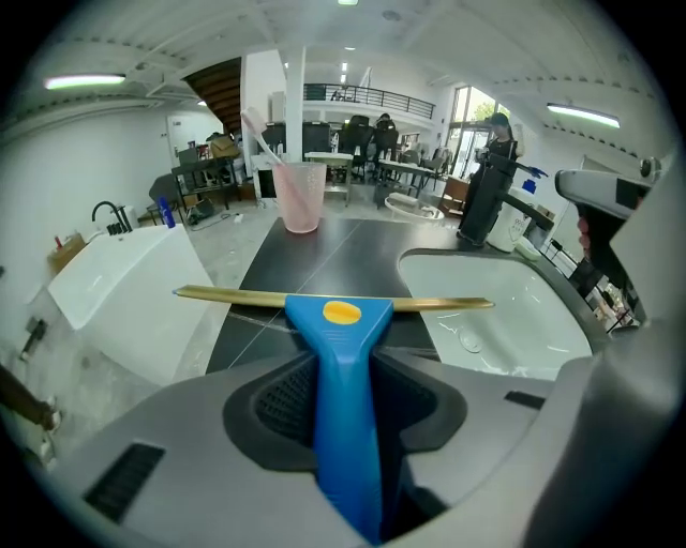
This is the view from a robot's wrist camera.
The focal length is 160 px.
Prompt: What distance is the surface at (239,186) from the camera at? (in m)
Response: 2.659 m

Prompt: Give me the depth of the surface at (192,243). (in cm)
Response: 167.9 cm

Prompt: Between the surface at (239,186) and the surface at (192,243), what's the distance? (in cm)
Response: 161.4 cm

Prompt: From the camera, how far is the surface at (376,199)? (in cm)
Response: 298.5 cm

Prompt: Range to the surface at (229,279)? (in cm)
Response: 130.2 cm

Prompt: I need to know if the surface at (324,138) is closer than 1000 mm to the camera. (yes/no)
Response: no

